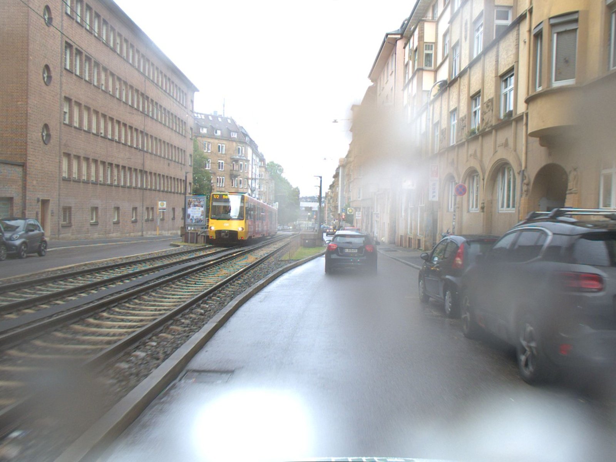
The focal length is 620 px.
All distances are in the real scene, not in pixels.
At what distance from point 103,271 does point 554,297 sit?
54.5ft

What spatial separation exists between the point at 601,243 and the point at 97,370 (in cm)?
525

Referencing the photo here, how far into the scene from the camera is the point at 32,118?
1399 inches

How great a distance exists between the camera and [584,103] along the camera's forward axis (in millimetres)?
15286

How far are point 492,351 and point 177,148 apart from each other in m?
66.9

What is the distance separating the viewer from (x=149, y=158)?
2377 inches

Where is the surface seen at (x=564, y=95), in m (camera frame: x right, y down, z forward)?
(6.72, -3.39, 16.01)

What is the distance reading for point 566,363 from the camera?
5838 millimetres

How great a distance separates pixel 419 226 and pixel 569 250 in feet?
120

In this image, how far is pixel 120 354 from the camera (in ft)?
24.1

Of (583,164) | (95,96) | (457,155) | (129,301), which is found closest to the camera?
(129,301)

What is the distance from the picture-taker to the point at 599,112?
1503cm

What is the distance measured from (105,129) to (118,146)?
9.61ft

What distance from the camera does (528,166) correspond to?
20.1 meters

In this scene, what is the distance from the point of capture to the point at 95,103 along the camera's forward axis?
45.3 metres

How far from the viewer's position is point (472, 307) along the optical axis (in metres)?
8.90

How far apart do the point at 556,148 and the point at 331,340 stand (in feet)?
39.5

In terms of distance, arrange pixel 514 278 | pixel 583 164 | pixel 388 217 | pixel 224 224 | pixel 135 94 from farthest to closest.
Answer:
1. pixel 388 217
2. pixel 135 94
3. pixel 224 224
4. pixel 583 164
5. pixel 514 278

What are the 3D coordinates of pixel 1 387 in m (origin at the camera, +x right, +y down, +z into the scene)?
(-3.03, 1.48, 6.29)

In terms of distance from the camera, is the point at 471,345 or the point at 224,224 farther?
the point at 224,224

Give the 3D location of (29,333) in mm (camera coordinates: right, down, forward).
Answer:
(-3723, 1310, 8473)

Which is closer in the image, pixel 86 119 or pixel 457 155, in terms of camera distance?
pixel 457 155
